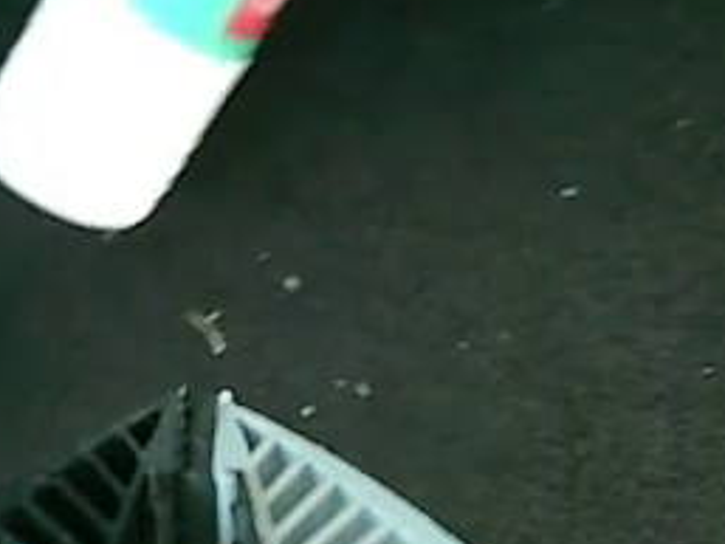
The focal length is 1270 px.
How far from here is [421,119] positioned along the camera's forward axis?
0.151 meters

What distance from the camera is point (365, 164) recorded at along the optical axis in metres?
0.153

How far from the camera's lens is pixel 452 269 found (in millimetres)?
160

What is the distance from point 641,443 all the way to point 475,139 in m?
0.049

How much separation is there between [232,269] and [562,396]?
0.046 meters

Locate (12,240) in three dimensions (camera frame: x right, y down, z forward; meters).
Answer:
(-0.043, -0.004, 0.155)

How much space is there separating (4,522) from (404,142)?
6.6cm

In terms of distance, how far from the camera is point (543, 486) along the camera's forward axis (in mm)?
174

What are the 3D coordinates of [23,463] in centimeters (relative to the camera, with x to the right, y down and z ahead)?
(-4.5, 2.6, 16.9)

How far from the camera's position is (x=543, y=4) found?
14.6cm

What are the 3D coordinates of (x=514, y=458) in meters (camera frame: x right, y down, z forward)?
(0.020, 0.025, 0.172)

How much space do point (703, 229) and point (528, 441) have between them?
3.6 cm

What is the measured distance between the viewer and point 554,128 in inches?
6.01

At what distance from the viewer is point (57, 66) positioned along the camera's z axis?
12.9 cm

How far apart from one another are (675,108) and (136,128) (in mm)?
64

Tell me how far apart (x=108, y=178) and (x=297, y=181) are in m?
0.028

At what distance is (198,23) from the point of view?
0.126 metres

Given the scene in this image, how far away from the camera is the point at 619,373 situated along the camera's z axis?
167mm
